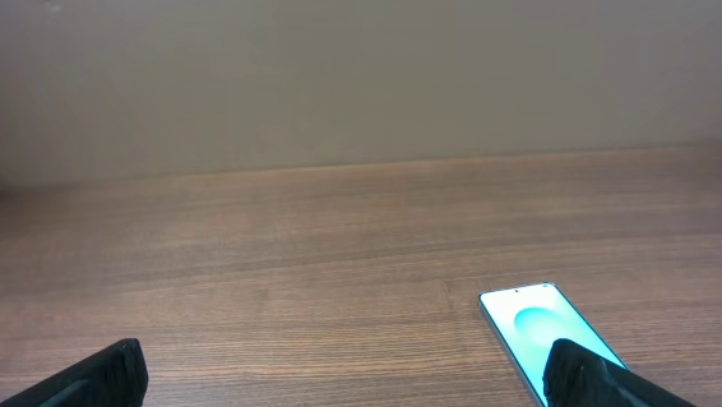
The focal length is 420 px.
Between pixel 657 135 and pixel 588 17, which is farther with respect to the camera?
pixel 657 135

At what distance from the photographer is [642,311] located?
1.096 ft

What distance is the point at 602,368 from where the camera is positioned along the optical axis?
77mm

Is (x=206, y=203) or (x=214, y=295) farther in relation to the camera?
(x=206, y=203)

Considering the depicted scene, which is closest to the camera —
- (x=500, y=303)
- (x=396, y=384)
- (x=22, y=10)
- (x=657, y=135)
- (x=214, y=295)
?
(x=396, y=384)

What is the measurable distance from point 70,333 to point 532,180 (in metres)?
0.536

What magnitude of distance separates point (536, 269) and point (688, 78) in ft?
1.384

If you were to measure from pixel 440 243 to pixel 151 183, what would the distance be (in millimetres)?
437

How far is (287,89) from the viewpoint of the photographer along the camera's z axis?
22.45 inches

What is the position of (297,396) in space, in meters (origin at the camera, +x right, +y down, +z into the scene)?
(-0.044, 0.133, 0.279)

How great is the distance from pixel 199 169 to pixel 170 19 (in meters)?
0.207

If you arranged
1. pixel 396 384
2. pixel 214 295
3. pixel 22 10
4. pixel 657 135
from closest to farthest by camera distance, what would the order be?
pixel 396 384 < pixel 214 295 < pixel 22 10 < pixel 657 135

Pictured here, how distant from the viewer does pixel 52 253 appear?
17.81 inches

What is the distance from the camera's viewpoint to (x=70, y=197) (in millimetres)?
581

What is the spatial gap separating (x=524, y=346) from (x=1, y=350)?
418mm

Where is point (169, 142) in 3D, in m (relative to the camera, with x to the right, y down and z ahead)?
(-0.281, -0.089, 0.598)

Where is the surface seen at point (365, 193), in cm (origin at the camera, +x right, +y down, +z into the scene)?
(0.5, -1.3, 54.2)

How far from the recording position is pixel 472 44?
0.551 metres

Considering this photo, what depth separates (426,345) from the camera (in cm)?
31.4

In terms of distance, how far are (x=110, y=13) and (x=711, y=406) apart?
0.698 meters

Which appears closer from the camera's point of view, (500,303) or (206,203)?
(500,303)

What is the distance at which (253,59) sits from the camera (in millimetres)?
549

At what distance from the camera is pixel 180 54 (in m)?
0.541
